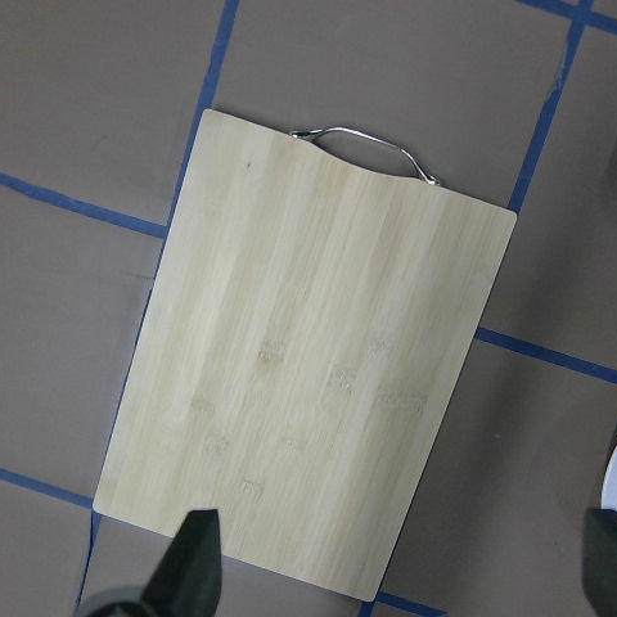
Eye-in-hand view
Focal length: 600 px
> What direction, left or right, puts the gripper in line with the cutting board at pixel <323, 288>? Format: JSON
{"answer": "left"}
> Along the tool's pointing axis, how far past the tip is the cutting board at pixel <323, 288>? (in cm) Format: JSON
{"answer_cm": 30.0}
